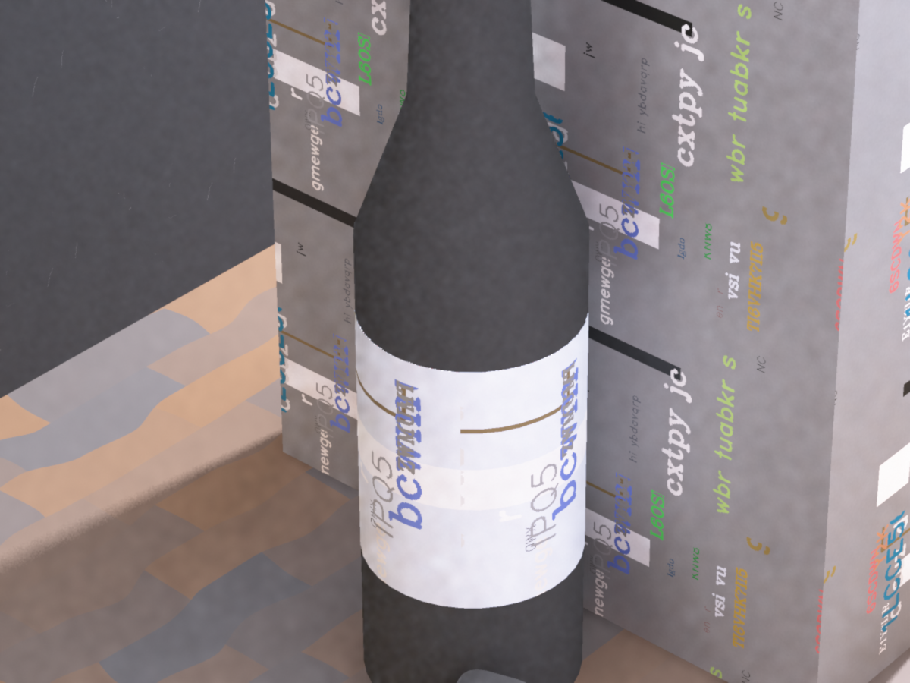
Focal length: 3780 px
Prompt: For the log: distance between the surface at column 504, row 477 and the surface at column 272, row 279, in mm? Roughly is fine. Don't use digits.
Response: two hundred forty-one millimetres

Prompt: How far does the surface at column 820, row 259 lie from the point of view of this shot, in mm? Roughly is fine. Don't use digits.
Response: nine hundred thirty-one millimetres

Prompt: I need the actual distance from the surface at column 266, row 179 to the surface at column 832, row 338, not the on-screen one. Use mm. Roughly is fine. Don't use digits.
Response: three hundred millimetres

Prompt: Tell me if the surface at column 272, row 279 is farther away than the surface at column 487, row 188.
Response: yes

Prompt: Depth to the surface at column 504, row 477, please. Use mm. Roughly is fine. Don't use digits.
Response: nine hundred sixty-seven millimetres

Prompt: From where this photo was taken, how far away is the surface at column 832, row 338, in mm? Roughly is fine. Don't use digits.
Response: nine hundred forty millimetres

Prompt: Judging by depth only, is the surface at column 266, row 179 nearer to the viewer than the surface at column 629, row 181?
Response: no

